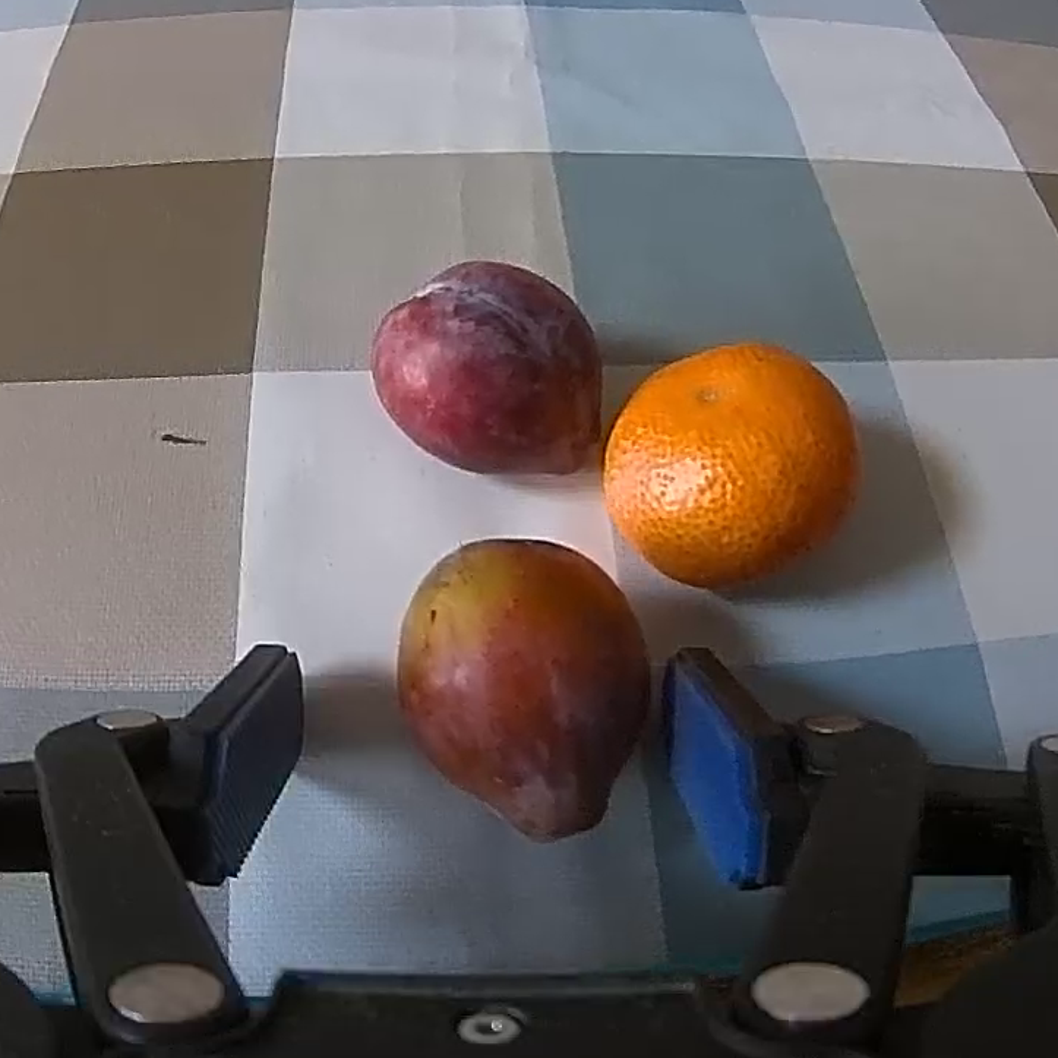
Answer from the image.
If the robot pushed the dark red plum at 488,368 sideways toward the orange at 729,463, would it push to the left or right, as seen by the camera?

right

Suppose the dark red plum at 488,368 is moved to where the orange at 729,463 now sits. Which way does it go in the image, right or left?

right

